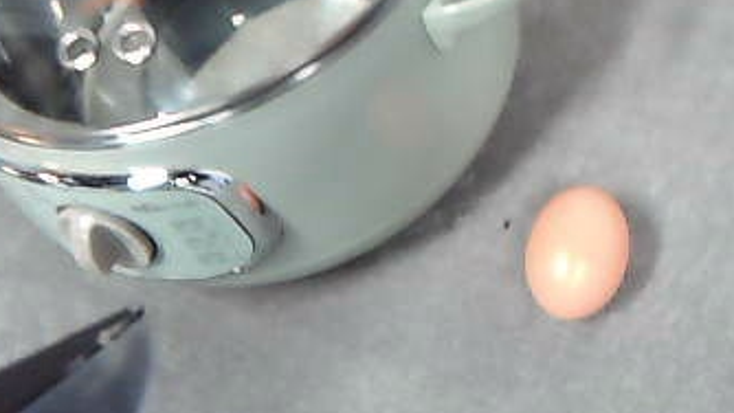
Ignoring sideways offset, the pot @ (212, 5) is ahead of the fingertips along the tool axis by 389mm.
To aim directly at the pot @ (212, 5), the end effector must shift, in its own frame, down.
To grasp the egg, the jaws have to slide right.
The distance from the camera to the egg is 401mm.
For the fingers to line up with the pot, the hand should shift 155mm to the left.
